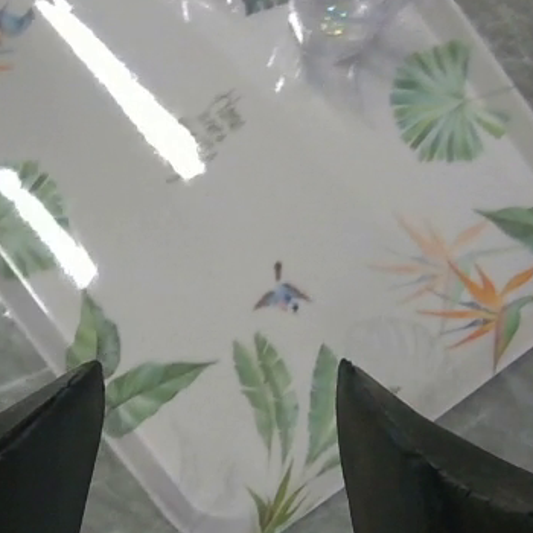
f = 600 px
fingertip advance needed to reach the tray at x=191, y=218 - 18.0 centimeters.
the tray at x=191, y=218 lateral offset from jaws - 2.4 centimeters left.
